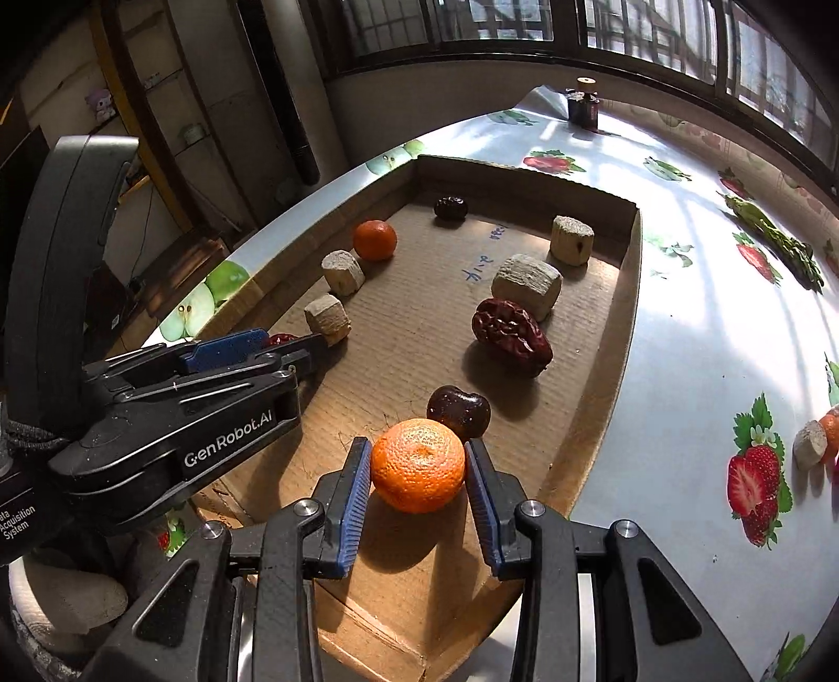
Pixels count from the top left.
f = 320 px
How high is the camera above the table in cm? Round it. 14 centimetres
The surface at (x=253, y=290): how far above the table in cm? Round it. 3 centimetres
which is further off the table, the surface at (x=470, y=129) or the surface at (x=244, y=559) the surface at (x=244, y=559)
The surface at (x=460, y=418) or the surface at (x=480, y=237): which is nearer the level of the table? the surface at (x=480, y=237)
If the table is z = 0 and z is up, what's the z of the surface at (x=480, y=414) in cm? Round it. 2 centimetres
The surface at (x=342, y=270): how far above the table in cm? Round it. 2 centimetres
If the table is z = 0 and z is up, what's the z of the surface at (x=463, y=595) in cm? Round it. 0 centimetres
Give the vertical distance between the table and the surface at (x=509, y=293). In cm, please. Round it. 2 centimetres
